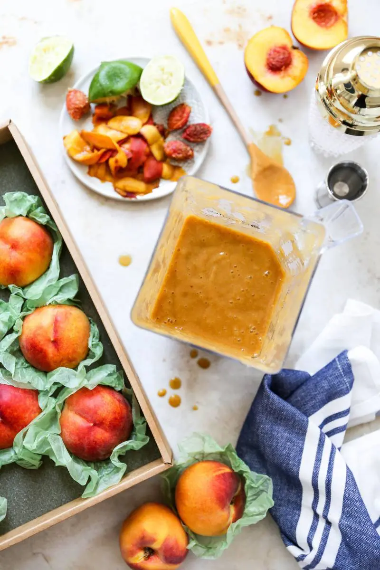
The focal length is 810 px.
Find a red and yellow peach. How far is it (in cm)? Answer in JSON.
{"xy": [95, 422], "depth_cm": 78.5}
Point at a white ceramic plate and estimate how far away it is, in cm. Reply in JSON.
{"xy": [158, 118], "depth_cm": 87.2}
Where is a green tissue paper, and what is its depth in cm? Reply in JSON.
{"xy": [57, 448], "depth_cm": 78.9}
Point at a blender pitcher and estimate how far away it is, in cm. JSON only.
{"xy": [265, 227], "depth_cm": 81.5}
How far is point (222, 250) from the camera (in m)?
0.814
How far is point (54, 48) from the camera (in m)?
0.864
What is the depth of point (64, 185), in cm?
88.1
